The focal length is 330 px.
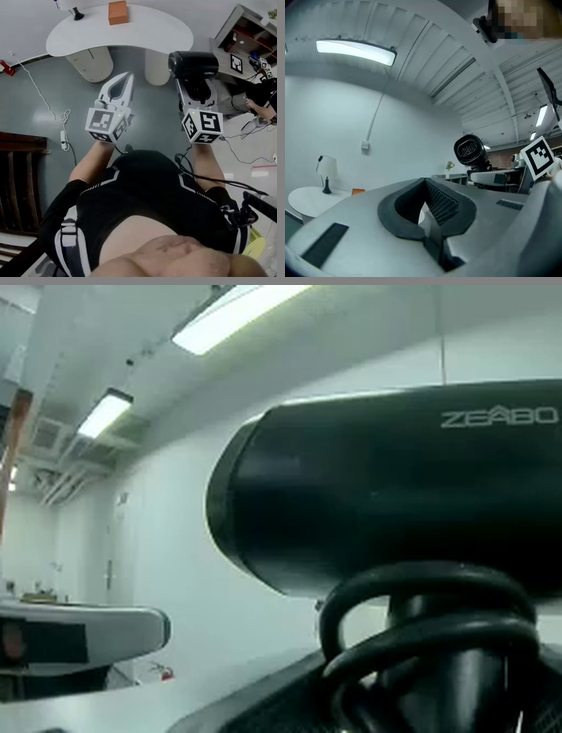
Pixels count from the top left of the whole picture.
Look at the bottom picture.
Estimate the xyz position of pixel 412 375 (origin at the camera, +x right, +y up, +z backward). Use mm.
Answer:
(511, 568, -1249)

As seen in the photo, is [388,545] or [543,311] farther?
[543,311]

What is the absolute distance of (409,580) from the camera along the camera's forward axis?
84 mm

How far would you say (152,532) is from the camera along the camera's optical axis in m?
3.109

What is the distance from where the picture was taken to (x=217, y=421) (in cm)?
249.7

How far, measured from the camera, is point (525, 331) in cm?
87.1

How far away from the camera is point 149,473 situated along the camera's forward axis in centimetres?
341.7

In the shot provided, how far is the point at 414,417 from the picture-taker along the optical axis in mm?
92

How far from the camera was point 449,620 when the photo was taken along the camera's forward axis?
74mm

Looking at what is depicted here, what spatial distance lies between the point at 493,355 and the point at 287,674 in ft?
4.294

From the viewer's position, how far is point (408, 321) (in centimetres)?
132.0

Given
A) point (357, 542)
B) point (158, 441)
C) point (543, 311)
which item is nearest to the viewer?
point (357, 542)

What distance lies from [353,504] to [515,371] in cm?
120.8

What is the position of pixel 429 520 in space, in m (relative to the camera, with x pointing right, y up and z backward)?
(0.039, -0.003, -0.083)

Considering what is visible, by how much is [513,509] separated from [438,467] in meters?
0.024

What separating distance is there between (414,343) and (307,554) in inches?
58.18

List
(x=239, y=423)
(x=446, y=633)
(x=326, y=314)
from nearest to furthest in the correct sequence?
(x=446, y=633) < (x=326, y=314) < (x=239, y=423)

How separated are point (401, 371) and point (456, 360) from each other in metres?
0.263

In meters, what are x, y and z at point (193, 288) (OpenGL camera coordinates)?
(-0.564, 1.152, -1.721)

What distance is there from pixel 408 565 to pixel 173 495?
290.1 centimetres

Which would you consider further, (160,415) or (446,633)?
(160,415)

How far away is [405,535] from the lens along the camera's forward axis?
3.49 inches

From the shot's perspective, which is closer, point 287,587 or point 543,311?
point 287,587
